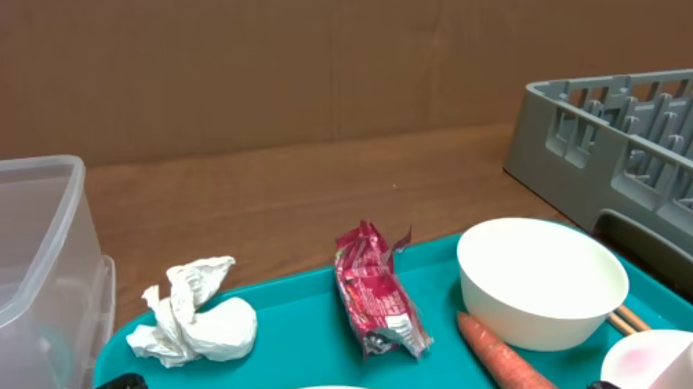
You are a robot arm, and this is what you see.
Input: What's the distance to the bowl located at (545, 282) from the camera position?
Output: 14.0in
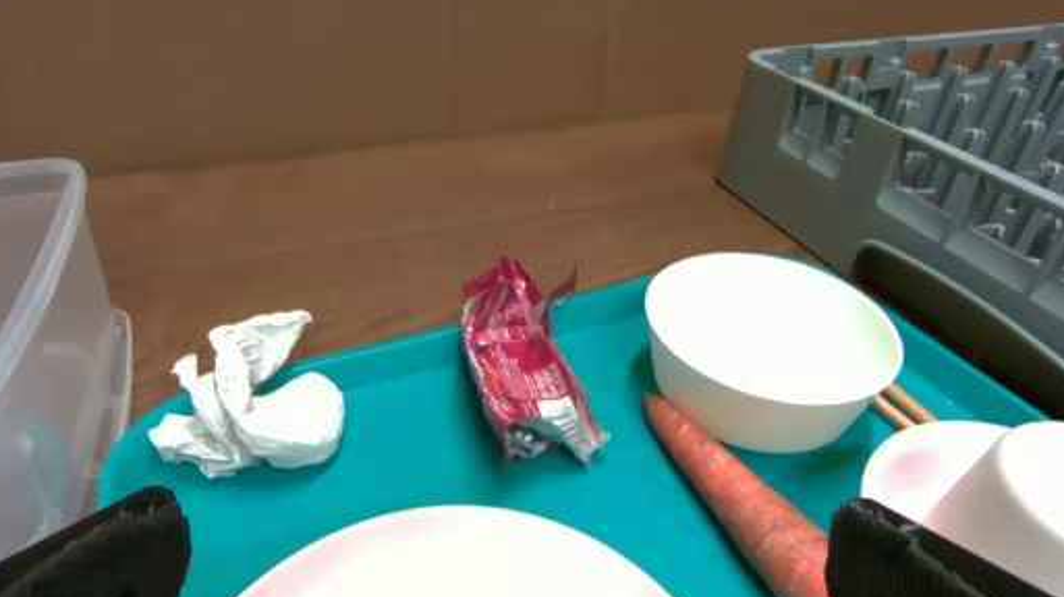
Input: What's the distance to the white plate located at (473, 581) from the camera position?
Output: 9.8in
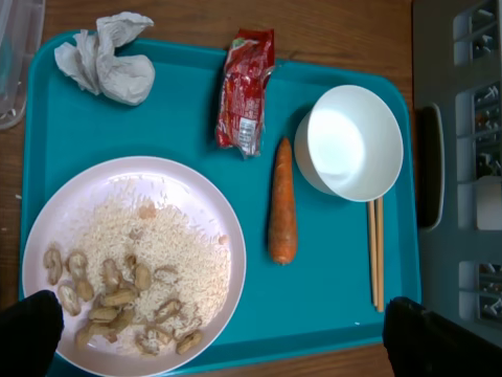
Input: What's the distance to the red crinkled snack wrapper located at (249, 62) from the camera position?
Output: 13.4in
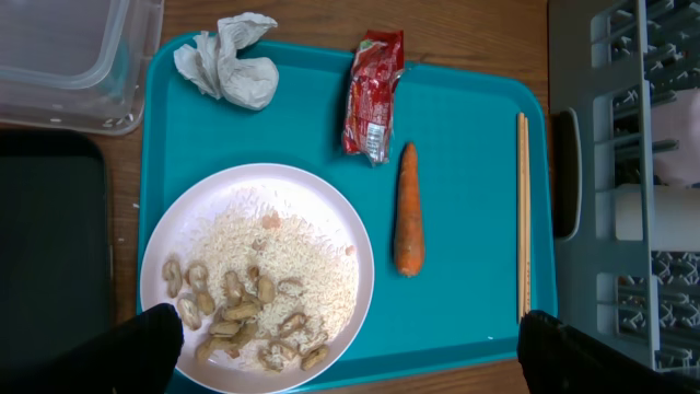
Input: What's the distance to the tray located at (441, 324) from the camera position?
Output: 14.2in
